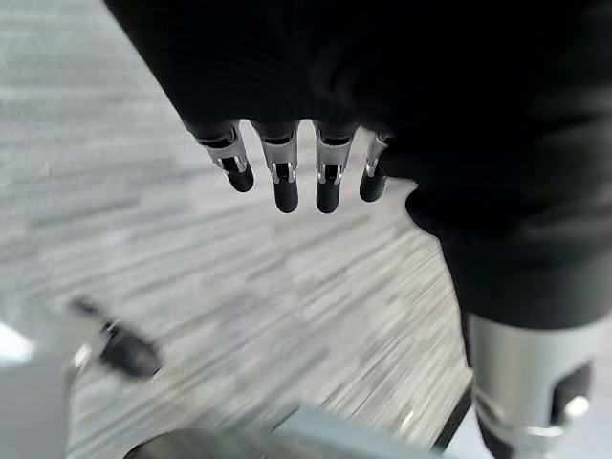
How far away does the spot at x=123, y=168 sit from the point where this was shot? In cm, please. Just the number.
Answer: 58.1
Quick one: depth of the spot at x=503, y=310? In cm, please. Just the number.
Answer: 7.5
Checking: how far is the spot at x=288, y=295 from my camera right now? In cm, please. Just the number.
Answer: 79.6
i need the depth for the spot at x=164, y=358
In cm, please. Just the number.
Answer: 59.2
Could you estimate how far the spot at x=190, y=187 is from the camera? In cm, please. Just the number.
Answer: 65.2
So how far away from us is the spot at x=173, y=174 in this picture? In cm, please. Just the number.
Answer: 63.5
